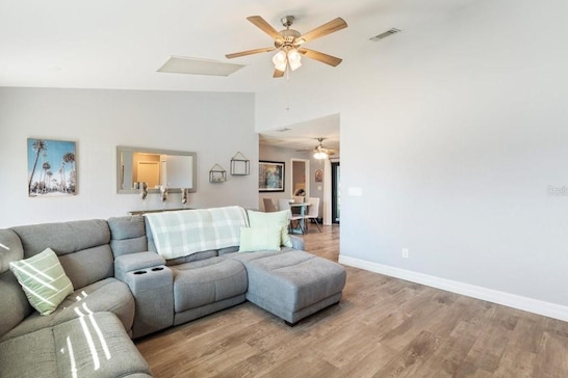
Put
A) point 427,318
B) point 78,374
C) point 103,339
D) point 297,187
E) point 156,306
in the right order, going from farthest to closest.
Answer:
1. point 297,187
2. point 427,318
3. point 156,306
4. point 103,339
5. point 78,374

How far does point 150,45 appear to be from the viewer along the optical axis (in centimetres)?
303

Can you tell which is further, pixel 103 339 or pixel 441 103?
pixel 441 103

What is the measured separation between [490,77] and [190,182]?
14.4ft

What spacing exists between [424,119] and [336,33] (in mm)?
1435

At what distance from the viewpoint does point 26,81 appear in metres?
3.57

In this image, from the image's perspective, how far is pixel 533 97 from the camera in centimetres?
288

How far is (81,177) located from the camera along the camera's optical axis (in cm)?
415

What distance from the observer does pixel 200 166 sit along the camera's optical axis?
5.30 meters

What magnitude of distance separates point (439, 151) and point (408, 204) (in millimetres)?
714

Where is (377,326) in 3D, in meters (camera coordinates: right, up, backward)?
(0.78, -1.17, -2.55)

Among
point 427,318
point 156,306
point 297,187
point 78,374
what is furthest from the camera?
point 297,187

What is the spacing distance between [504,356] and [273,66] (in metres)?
4.06

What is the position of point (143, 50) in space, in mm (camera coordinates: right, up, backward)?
(-1545, 1517, -3124)

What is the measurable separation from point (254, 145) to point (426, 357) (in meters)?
4.64

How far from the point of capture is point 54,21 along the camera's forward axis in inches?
91.6

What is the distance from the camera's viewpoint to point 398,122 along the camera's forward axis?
3.79m

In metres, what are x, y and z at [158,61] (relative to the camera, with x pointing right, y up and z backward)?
(-1.54, 1.56, -3.51)

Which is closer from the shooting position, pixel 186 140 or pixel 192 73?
pixel 192 73

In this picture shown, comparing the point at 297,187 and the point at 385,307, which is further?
the point at 297,187

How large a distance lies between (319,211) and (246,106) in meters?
4.54

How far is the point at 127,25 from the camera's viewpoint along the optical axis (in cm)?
257

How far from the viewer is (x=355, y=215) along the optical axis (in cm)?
429
